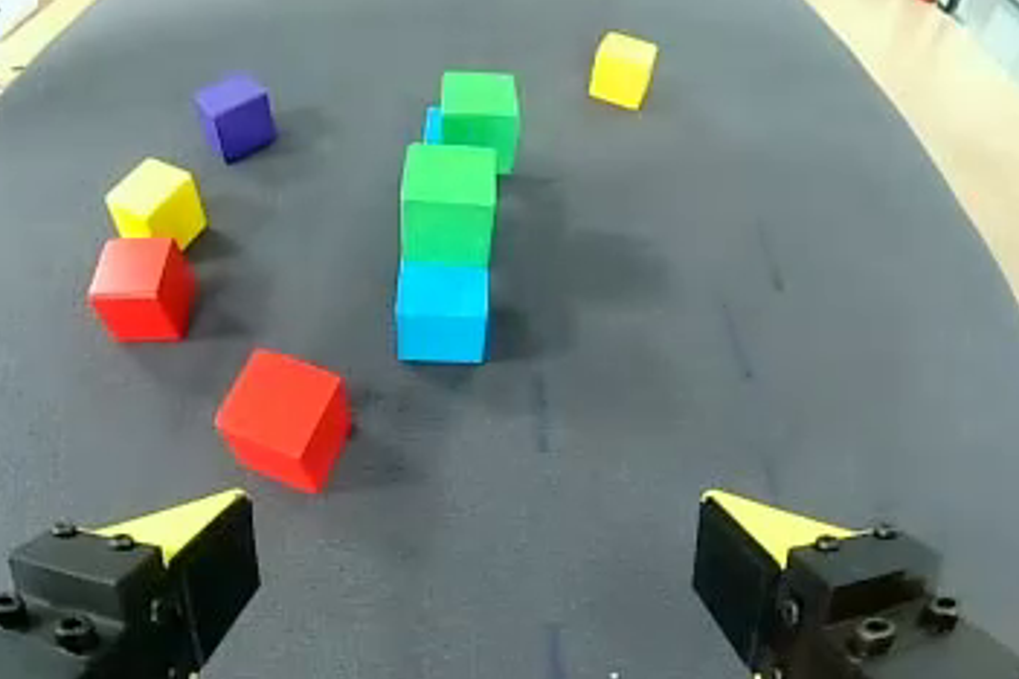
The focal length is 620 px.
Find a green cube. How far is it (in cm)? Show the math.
Position in the image: (451, 178)
Opposite edges: (448, 146), (448, 262)
Apparent size = 262 - 146 = 116 px
Physical size ≈ 3.9 cm
Depth = focal length * physical size / apparent size = 620 * 3.9 / 116 = 20.8 cm
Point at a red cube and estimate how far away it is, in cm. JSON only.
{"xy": [140, 291], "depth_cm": 19.1}
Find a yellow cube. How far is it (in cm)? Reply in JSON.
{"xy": [152, 204], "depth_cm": 21.8}
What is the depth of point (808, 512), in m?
0.188
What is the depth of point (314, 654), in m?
0.149
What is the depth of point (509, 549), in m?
0.177
